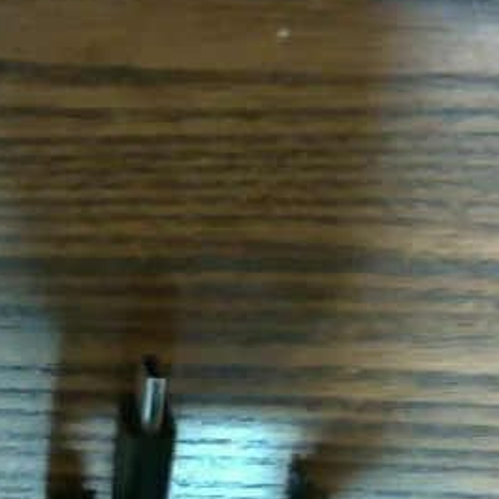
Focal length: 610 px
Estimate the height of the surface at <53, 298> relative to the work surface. approximately 0.0cm
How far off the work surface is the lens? approximately 7.2cm
